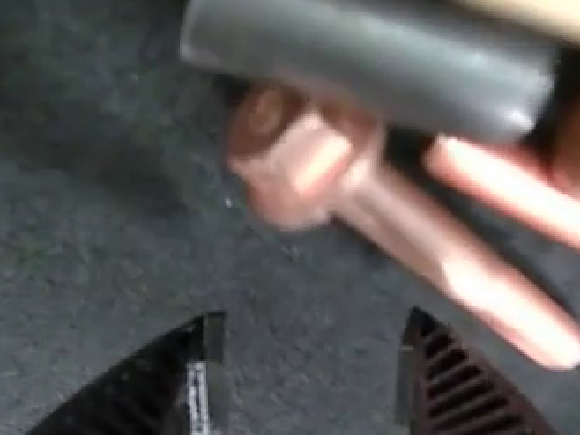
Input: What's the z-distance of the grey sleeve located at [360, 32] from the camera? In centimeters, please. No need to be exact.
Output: around 8 centimeters
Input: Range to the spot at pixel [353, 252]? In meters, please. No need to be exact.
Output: around 0.13 meters
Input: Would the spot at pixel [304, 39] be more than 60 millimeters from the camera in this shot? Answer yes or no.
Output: yes
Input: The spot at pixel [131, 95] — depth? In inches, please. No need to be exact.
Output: around 4 inches
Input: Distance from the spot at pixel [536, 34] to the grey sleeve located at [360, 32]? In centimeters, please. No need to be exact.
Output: around 2 centimeters
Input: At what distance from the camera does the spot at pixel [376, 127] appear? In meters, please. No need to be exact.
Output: around 0.10 meters
